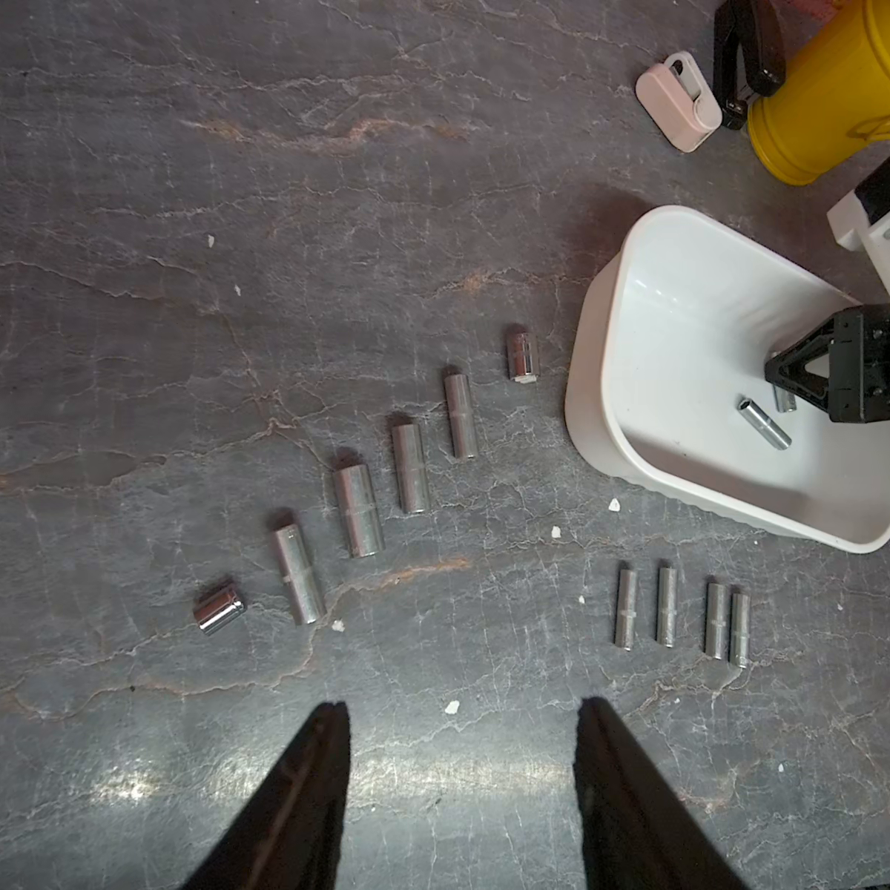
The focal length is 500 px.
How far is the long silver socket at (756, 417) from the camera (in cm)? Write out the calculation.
True span ≈ 5.4 cm
Edges: (740, 401), (788, 448)
Span in pixels = √((788 - 740)² + (448 - 401)²) = 67 px
Distance = focal length × true span / span in pixels = 500 × 5.4 / 67 = 40.3 cm
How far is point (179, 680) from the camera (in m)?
0.245
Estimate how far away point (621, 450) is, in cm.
27.1
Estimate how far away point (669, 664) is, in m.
0.338
